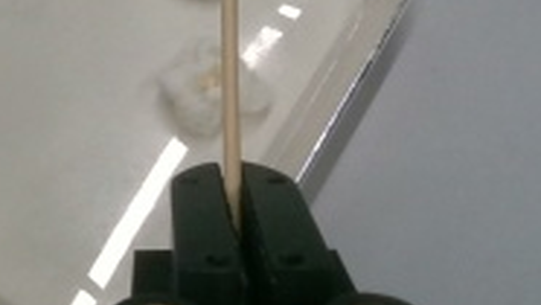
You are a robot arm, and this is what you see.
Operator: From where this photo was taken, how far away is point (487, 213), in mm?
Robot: Approximately 171 mm.
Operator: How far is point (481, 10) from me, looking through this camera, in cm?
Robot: It's roughly 19.7 cm from the lens.
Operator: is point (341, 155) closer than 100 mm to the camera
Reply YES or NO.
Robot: NO
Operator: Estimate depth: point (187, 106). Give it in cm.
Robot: Looks like 15.9 cm.
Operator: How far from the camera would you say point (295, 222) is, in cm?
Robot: Roughly 8.6 cm.
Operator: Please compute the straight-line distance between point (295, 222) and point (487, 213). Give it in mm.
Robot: 99 mm or so.
